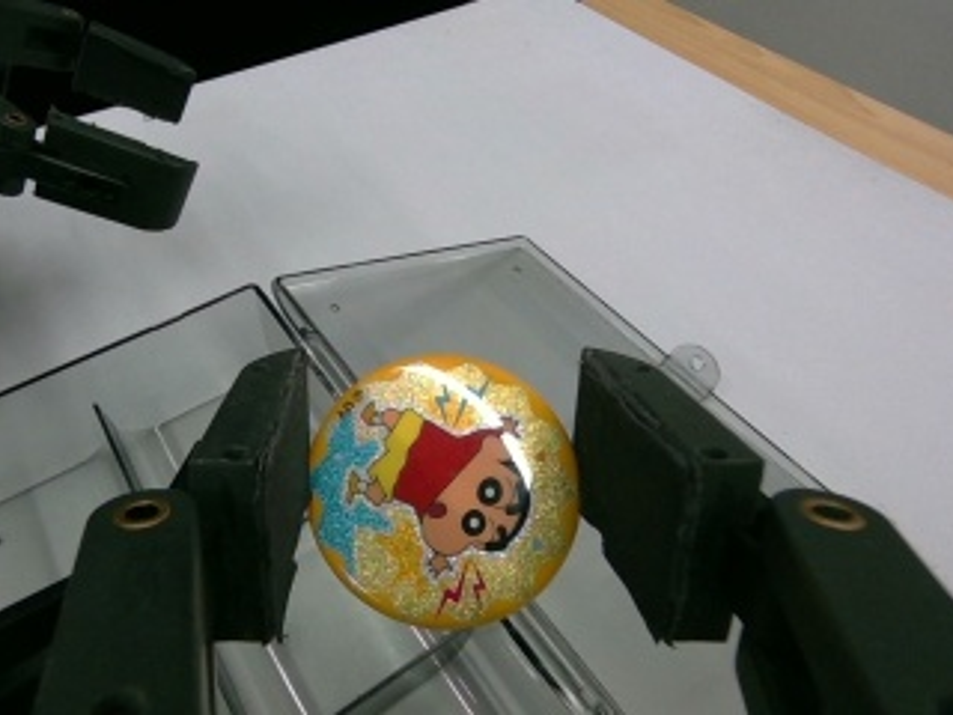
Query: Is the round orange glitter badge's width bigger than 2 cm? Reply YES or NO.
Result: YES.
